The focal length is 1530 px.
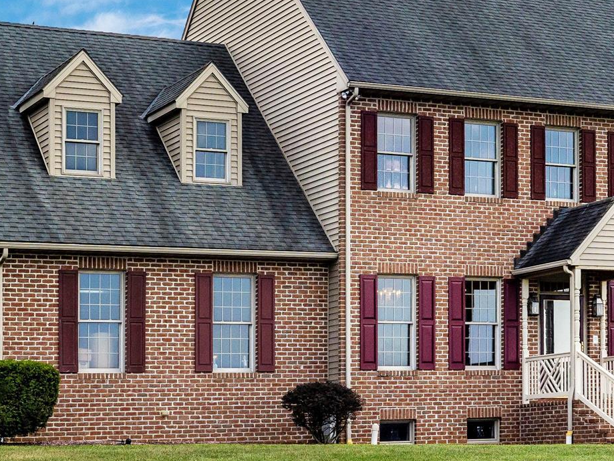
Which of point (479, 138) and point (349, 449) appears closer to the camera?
point (349, 449)

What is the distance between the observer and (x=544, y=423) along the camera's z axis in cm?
2953

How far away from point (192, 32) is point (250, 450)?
618 inches

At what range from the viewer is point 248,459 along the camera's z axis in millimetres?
20756

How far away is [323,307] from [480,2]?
795 cm

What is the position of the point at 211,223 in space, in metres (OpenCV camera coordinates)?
(-1.75, -0.14, 28.20)

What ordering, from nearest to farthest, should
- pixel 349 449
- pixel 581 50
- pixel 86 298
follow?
1. pixel 349 449
2. pixel 86 298
3. pixel 581 50

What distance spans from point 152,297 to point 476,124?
727cm

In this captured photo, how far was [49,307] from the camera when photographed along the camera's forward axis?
87.2 feet

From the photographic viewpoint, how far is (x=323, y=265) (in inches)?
1149

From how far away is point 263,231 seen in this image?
28576mm

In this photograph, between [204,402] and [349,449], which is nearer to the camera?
[349,449]

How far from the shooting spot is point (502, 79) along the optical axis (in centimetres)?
2990

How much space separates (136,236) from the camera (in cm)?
2712

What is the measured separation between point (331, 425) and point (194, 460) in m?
7.52

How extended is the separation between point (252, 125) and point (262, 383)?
18.6 ft

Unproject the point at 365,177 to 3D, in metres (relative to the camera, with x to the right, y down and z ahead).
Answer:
(1.09, -0.99, 28.66)

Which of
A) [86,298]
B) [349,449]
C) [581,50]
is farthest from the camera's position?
[581,50]

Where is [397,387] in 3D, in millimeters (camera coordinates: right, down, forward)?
(1701, 2915, 28818)

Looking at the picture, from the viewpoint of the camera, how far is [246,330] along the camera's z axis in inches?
1122

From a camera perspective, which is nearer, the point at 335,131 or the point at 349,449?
the point at 349,449

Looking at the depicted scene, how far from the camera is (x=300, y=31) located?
98.2 ft

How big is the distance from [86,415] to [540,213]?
9.81 metres
